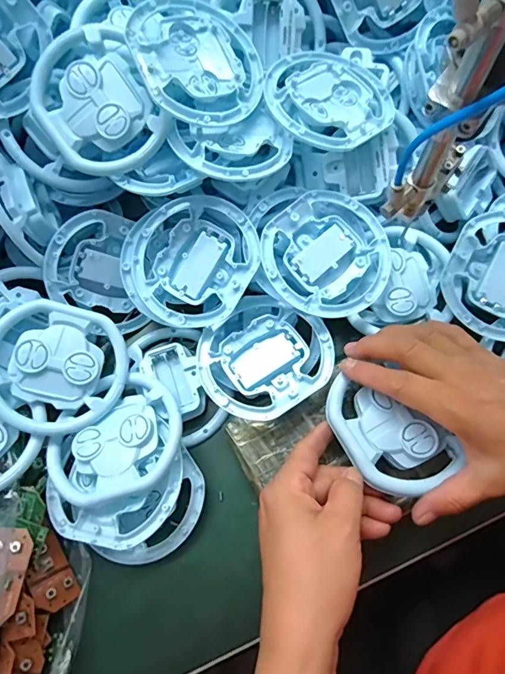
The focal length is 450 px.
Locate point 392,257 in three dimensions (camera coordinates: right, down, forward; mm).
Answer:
(119, -68, 384)

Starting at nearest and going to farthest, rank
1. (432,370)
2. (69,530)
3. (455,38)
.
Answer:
(455,38)
(432,370)
(69,530)

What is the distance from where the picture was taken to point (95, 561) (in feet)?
1.111

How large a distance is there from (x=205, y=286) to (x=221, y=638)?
261 millimetres

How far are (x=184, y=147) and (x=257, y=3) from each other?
14.1 centimetres

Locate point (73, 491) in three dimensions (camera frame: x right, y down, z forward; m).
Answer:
(-0.130, 0.112, 0.327)

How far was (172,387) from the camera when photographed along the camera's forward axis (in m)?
0.379

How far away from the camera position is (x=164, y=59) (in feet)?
1.085

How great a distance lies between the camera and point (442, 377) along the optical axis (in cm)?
28.7

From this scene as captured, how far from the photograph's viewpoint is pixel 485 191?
40.3cm

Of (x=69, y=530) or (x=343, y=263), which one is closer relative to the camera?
(x=69, y=530)

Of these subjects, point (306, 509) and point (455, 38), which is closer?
point (455, 38)

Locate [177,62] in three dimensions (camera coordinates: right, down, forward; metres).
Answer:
(-0.056, -0.203, 0.334)

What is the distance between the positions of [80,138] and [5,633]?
35.0cm

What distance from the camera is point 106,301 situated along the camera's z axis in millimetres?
397

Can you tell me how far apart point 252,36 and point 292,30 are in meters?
0.033

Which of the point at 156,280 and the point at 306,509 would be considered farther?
the point at 156,280

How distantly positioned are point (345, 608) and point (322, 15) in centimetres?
44.5

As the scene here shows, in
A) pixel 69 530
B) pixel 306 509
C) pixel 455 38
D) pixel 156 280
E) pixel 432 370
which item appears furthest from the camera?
pixel 156 280

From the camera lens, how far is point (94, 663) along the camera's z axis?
315 mm

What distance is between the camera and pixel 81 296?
0.383 meters

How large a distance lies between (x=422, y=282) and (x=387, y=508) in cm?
18.9

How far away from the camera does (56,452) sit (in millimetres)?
343
